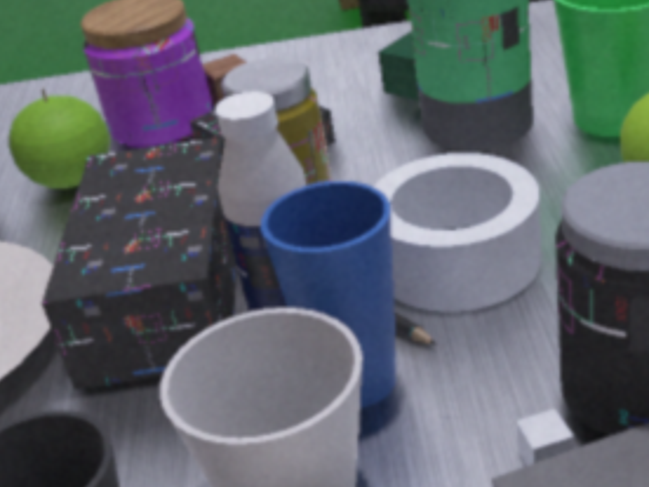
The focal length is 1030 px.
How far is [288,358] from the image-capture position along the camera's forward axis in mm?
518

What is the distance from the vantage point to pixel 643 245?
17.31 inches

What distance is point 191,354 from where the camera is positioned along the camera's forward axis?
497 millimetres

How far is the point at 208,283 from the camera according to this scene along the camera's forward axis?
573 millimetres

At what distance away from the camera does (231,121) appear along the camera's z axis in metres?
0.537

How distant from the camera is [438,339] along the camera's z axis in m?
0.596

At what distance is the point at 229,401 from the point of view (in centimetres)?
51.8
